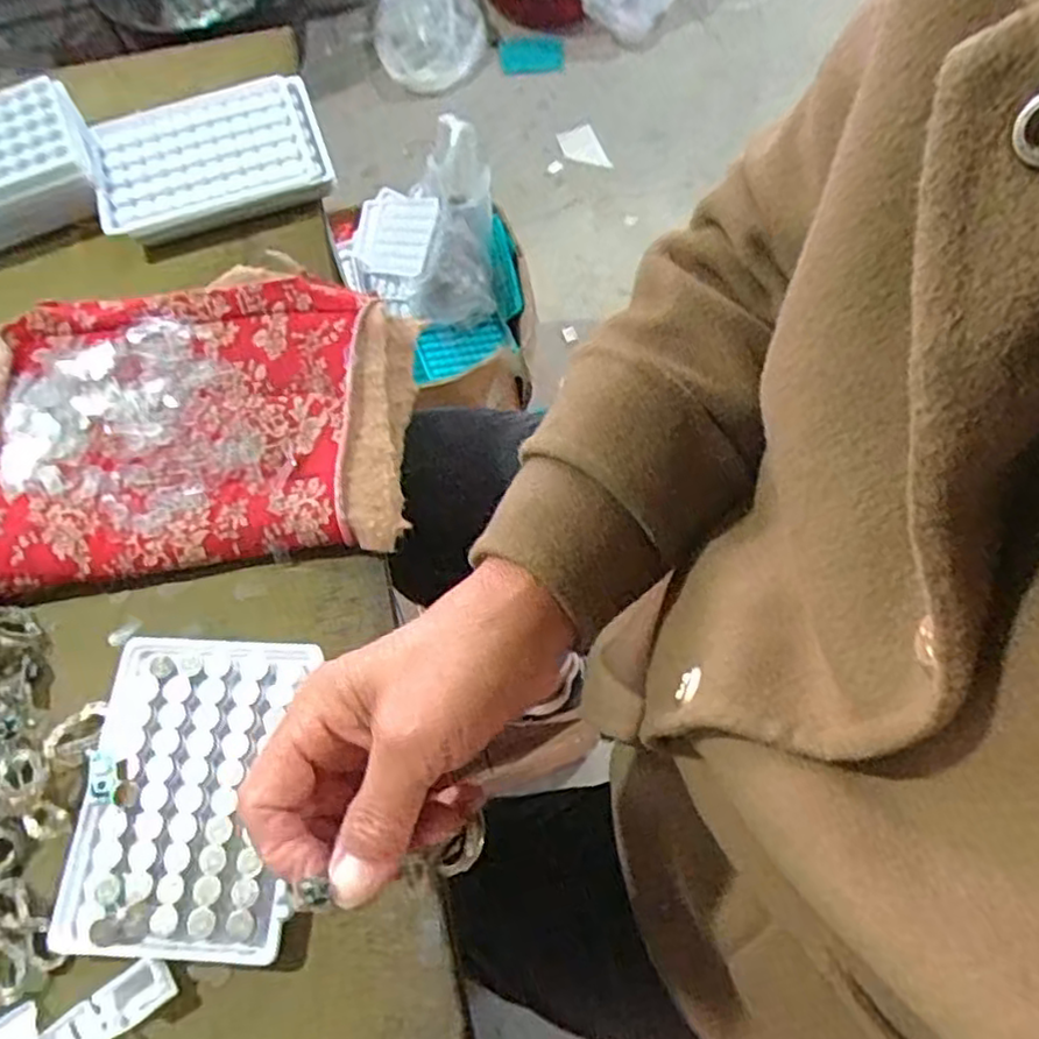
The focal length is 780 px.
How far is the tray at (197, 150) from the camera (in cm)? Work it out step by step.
Opposite edges: (96, 196), (322, 131)
Actual span ≈ 14.4 cm
Span in pixels = √((322 - 96)² + (196 - 131)²) = 235 px
Distance from the camera = focal length × actual span / span in pixels = 780 × 14.4 / 235 = 47.8 cm
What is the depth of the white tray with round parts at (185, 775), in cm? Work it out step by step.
Opposite edges: (204, 639), (166, 961)
Actual span ≈ 14.1 cm
Span in pixels = √((204 - 166)² + (961 - 639)²) = 324 px
Distance from the camera = focal length × actual span / span in pixels = 780 × 14.1 / 324 = 33.9 cm
